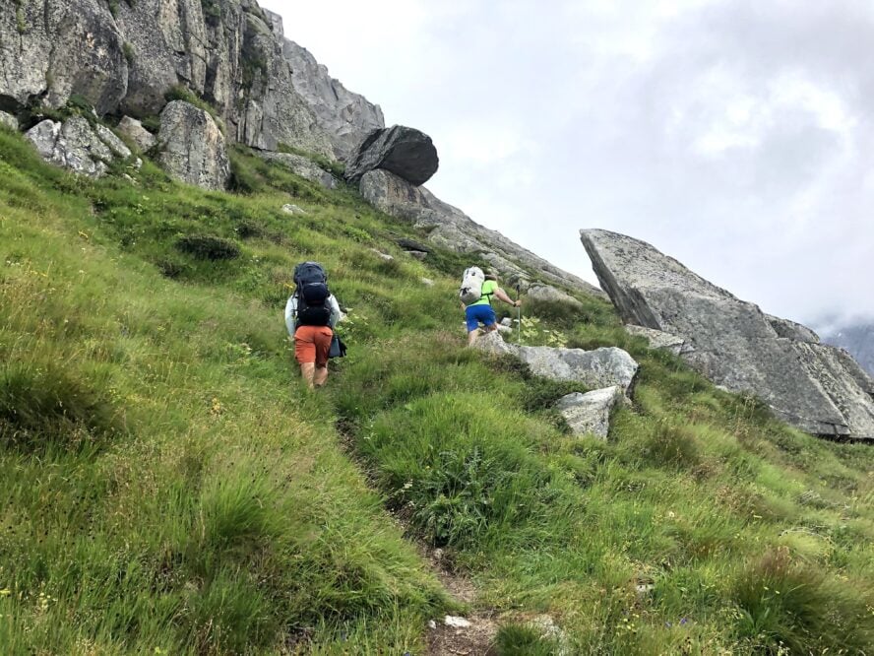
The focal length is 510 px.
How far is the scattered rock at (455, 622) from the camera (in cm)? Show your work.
Edges: (443, 620), (471, 623)
Actual size ≈ 20.8 cm
Size in the image = sqrt((471 - 443)^2 + (623 - 620)^2) = 28 px
Distance = focal length * actual size / size in the image = 510 * 20.8 / 28 = 378.9 cm
